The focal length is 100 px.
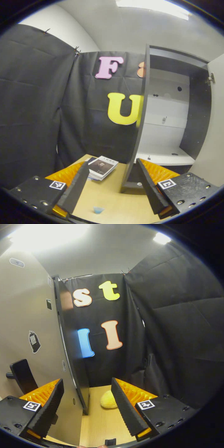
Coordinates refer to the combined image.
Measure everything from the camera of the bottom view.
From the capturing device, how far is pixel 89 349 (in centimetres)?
86.8

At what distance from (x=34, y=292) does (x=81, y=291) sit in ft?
2.702

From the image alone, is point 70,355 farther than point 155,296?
No

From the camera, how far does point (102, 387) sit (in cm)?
80.9

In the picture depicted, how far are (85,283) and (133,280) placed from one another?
0.522m

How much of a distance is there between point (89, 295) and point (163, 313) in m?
0.724

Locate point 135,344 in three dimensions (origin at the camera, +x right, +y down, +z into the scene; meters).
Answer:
(0.243, 0.091, 0.979)

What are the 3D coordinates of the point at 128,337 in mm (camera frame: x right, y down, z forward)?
(174, 12, 1000)

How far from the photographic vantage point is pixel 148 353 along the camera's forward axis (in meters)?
0.942

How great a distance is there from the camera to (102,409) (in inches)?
20.12

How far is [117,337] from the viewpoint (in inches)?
38.33

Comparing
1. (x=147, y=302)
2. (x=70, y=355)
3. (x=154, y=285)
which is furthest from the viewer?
(x=147, y=302)

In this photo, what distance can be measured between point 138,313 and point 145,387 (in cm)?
86.8

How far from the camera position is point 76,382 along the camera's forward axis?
0.374 metres

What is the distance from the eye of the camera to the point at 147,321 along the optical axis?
0.883 m

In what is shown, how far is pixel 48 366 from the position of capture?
20.7cm

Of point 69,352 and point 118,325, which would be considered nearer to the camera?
point 69,352

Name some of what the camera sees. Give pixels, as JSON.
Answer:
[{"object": "pale door", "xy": [11, 326]}]
